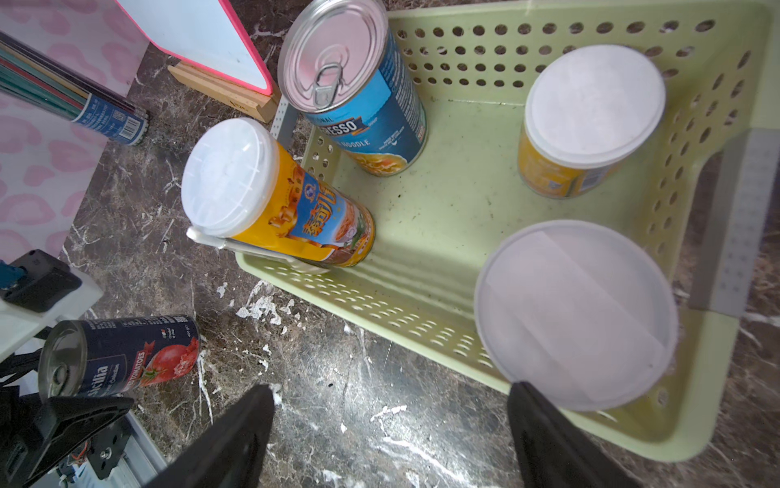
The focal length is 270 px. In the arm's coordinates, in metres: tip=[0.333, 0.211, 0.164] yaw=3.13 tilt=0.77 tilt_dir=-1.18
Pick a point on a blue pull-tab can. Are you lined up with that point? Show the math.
Blue pull-tab can: pixel (350, 84)
Spot straight below the gripper: (430, 366)
Offset right in the image ≈ -0.040 m
Offset up in the image ≈ 0.161 m
Image right, in the arm's axes = (cos(yaw), sin(yaw)) = (cos(3.13), sin(3.13)) = (-1.000, 0.012)
Image up, in the arm's axes = (-sin(yaw), cos(yaw)) = (-0.012, -1.000)
Move = offset right × image right + offset up × image up = -0.040 × (-1.000, 0.012) + 0.161 × (-0.012, -1.000) = (0.038, -0.161) m
Target = tip + move = (0.333, 0.211) + (0.038, -0.161) = (0.371, 0.050) m
Distance to move = √(0.038² + (-0.161)²) = 0.165 m
Lined up (within 0.02 m)? 0.165 ≥ 0.02, so no
